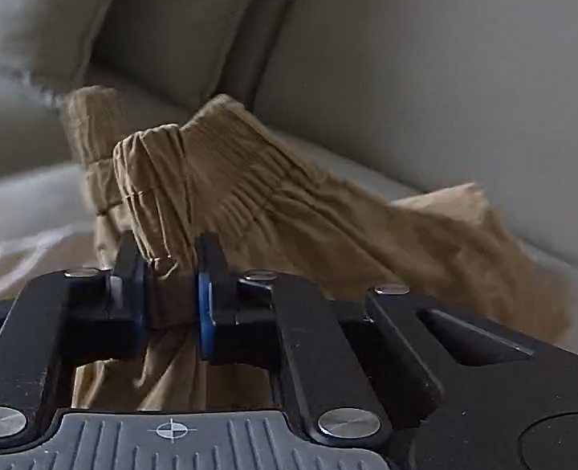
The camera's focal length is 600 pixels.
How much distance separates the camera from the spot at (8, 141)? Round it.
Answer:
22 inches
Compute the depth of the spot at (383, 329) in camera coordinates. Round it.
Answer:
4 inches
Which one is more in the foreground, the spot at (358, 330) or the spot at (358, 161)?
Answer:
The spot at (358, 330)
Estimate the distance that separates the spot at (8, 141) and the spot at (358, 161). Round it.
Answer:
15 inches
